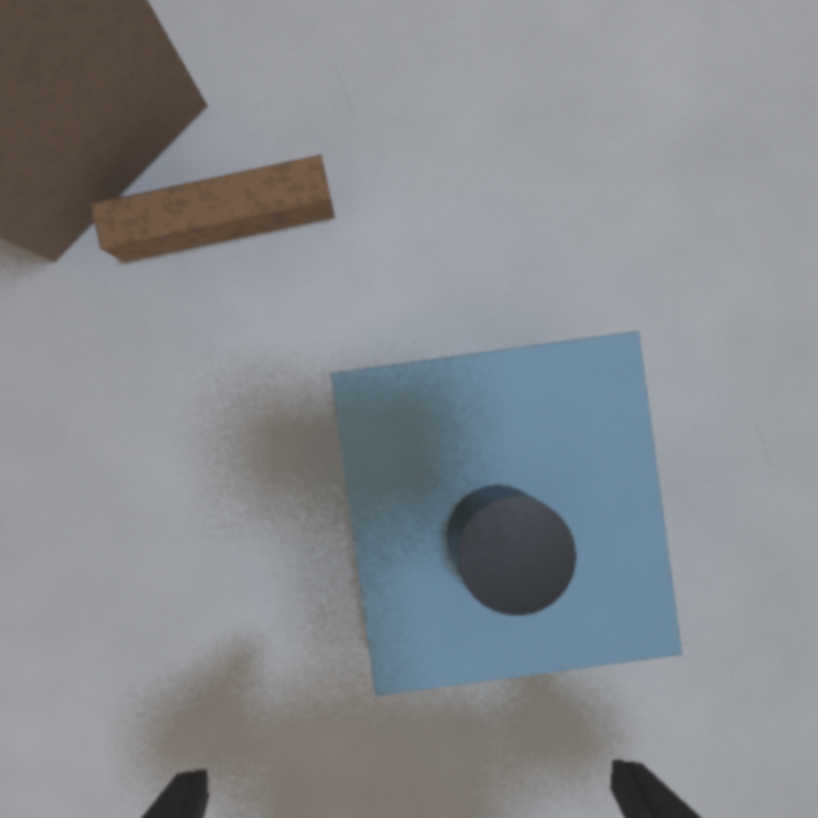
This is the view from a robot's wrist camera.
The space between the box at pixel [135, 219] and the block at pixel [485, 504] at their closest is 49mm.
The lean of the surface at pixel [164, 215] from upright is 90 deg.
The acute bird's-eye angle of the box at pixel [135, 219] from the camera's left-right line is 12 deg.
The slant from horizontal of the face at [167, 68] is 90 deg.
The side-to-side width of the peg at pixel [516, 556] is 24mm.
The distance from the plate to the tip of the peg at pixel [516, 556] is 28mm.
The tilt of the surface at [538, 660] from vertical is 90 deg.
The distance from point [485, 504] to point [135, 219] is 131mm.
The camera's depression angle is 88 deg.
